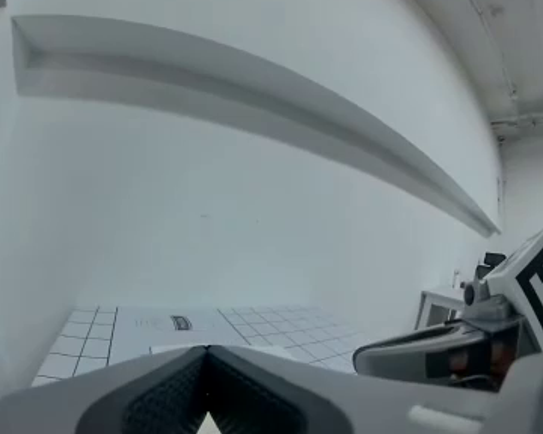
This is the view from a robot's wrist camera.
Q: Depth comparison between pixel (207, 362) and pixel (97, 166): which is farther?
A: pixel (97, 166)
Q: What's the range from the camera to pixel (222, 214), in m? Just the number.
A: 0.655
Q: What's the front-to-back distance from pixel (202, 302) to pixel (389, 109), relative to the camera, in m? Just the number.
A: 0.268
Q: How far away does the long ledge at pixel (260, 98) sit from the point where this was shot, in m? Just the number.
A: 0.725
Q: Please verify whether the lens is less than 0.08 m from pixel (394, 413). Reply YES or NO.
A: YES
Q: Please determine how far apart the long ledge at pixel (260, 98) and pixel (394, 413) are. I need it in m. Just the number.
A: 0.810
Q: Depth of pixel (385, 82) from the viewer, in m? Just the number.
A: 0.895
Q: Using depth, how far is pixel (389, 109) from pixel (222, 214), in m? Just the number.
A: 0.800
